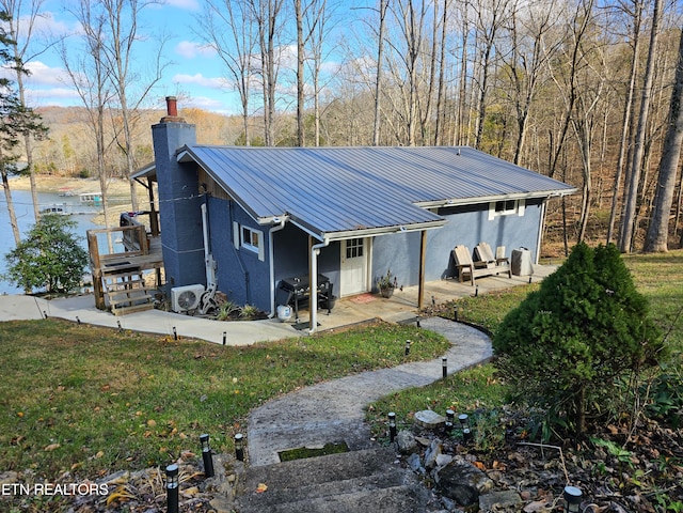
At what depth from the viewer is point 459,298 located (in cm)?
1064

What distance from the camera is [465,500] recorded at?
3010 millimetres

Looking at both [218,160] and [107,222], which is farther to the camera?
[107,222]

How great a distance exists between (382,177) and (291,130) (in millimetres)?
32253

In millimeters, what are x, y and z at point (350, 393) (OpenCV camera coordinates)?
(125, 1894, 5898)

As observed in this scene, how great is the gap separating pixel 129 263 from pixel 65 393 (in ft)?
24.5

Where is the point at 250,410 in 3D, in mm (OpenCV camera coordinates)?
(-1165, 1969, 5453)

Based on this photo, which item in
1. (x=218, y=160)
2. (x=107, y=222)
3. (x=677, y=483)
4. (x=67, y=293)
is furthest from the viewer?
(x=107, y=222)

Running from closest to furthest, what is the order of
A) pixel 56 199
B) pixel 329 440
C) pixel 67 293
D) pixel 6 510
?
pixel 6 510
pixel 329 440
pixel 67 293
pixel 56 199

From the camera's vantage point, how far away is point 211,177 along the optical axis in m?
10.6

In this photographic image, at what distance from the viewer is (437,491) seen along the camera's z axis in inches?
128

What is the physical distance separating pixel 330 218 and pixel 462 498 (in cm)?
612

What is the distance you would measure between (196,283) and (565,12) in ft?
58.4

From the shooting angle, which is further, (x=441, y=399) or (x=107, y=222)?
(x=107, y=222)

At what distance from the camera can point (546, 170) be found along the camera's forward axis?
32.3 metres

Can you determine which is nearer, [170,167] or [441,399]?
[441,399]

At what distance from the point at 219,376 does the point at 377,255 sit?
223 inches

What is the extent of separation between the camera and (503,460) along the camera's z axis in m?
3.37

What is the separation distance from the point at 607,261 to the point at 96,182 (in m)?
60.1

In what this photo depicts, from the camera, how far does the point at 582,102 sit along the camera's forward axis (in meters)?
16.5

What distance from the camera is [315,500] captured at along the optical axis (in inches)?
125

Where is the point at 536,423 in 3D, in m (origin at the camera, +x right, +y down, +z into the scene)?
(1.60, 1.38, 3.52)

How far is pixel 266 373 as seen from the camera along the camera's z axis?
660cm
